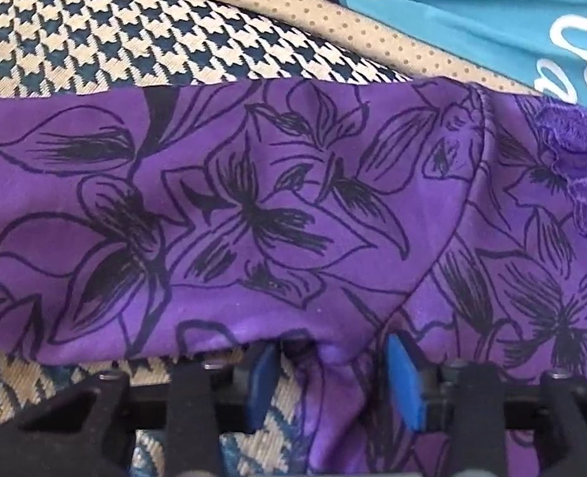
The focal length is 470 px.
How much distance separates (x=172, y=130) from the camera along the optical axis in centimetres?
20.2

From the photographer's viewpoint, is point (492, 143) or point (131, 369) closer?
point (131, 369)

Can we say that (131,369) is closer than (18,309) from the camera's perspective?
No

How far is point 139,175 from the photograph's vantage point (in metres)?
0.181

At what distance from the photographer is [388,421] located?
0.148m

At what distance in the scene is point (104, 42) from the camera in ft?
0.783

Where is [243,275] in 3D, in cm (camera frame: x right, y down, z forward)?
(-1.9, 1.4, 17.6)

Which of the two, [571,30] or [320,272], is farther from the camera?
[571,30]

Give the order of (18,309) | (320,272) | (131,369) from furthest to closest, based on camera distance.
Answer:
(320,272) → (131,369) → (18,309)

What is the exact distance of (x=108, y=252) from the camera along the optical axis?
16.7 centimetres

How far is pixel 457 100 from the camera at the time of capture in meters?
0.242

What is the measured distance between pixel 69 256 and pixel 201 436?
10.8 cm

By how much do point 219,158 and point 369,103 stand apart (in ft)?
0.283

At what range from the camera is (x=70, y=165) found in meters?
0.176

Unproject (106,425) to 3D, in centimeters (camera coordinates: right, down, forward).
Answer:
(-3.4, 3.4, 7.6)

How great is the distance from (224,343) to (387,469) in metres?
0.067

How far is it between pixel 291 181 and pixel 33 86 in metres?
0.148

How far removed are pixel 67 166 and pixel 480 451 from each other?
6.94 inches

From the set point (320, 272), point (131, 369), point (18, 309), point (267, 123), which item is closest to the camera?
point (18, 309)

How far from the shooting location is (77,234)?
0.163 metres

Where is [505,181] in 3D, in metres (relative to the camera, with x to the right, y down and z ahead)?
(0.112, -0.030, 0.233)

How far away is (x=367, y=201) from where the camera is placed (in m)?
0.203

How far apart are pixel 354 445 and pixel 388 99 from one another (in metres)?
0.169
